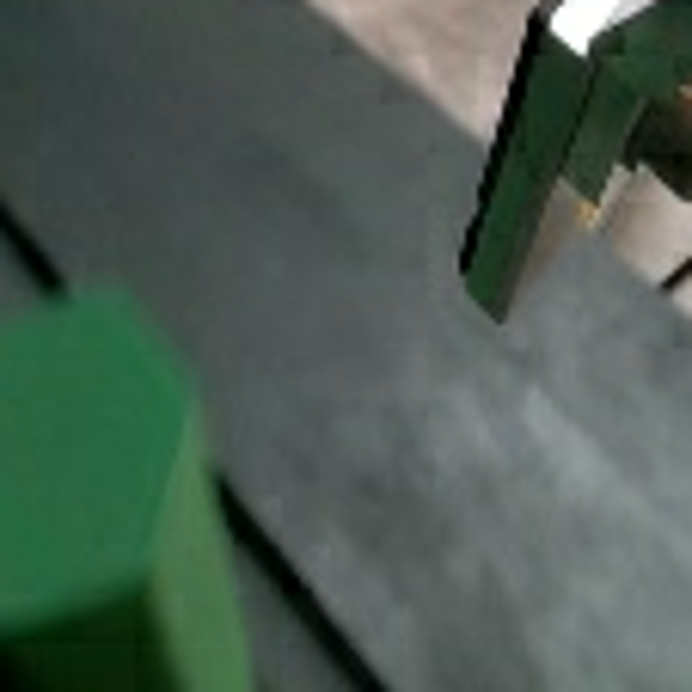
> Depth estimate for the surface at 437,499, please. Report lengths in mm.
381 millimetres
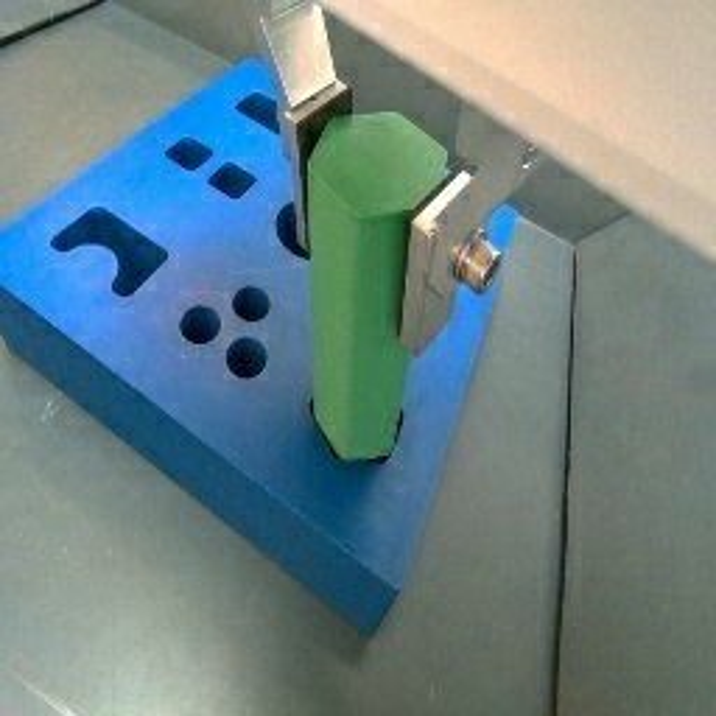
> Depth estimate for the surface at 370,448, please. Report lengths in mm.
181 millimetres
